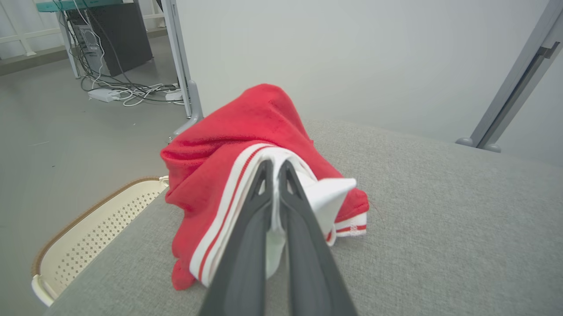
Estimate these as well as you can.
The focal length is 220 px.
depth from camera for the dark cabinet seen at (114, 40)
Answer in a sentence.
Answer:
It's roughly 146.0 cm from the lens.
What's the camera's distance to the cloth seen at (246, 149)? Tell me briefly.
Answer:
Maybe 11.8 cm.
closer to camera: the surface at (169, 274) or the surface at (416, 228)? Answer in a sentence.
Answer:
The surface at (169, 274) sits closer.
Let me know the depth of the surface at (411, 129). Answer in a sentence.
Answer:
I'd say 62.5 cm.
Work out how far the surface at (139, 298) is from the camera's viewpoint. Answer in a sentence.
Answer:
It's about 15.7 cm away.
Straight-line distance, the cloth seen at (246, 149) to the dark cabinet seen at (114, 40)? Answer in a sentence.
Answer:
That's roughly 193.9 cm.
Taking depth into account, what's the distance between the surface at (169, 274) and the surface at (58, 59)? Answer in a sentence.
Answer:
It's about 281.4 cm.
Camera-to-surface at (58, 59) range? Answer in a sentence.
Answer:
I'd estimate 189.6 cm.
